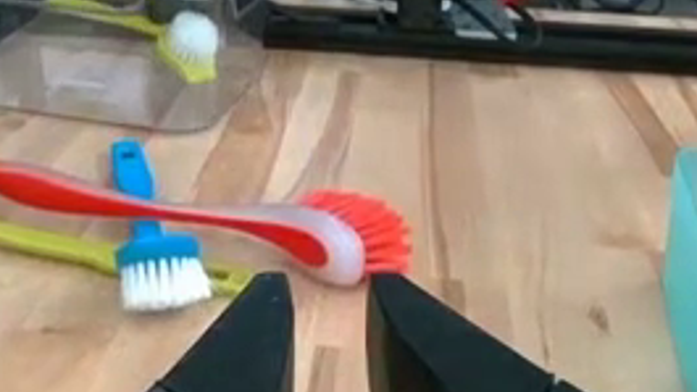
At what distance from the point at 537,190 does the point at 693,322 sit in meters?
0.176

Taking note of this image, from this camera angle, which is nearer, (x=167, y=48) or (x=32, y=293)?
(x=32, y=293)

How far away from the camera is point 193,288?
383mm

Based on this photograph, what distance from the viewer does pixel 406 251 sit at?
435mm

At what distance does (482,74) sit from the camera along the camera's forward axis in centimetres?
71.3

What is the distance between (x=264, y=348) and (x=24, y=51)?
1.781ft

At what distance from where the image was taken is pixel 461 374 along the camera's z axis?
0.078 meters

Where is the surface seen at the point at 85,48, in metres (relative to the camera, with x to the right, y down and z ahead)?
(-0.178, -0.099, 0.561)

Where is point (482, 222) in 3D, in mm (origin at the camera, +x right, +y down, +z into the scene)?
(73, 14, 489)

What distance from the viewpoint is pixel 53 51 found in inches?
22.19

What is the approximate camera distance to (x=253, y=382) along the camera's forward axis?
75 millimetres

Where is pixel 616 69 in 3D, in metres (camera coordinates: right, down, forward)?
(0.224, -0.107, 0.744)

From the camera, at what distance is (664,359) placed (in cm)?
38.6

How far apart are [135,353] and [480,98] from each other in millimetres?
384

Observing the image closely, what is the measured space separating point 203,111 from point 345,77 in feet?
0.505

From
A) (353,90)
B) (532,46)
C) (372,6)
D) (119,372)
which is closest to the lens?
(119,372)

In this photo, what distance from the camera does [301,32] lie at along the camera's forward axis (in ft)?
2.455

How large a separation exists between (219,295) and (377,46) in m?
0.396

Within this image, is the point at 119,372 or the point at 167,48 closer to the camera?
the point at 119,372

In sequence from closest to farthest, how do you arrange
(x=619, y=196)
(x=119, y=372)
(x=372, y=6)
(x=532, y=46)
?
(x=119, y=372)
(x=619, y=196)
(x=532, y=46)
(x=372, y=6)

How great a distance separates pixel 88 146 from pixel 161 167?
6.0 cm

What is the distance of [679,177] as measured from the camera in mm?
409

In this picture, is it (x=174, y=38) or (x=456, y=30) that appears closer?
(x=174, y=38)
